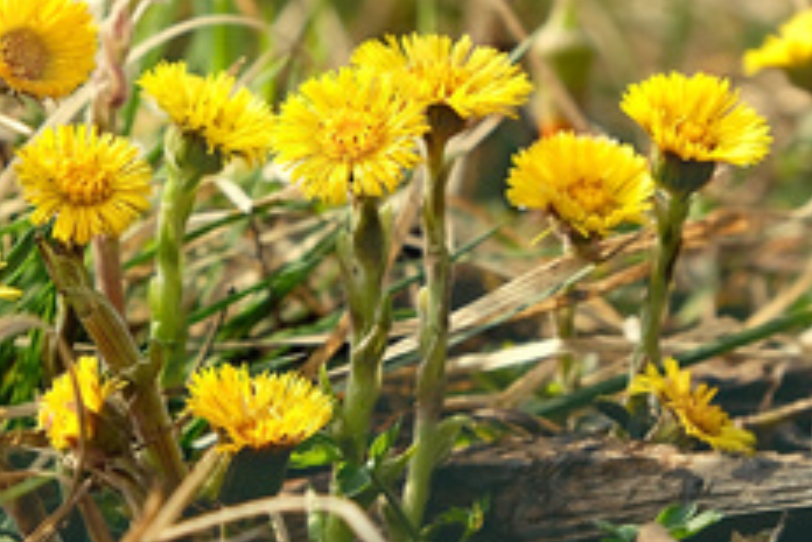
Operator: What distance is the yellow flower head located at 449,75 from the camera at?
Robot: Approx. 30.9 cm
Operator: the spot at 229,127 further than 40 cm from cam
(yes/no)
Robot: No
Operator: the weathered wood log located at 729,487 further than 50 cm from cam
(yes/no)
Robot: No
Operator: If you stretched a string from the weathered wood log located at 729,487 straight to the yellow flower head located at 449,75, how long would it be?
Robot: Approx. 8.6 cm
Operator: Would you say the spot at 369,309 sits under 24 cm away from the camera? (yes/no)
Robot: No
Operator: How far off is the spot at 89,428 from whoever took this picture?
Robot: Approx. 30.8 cm
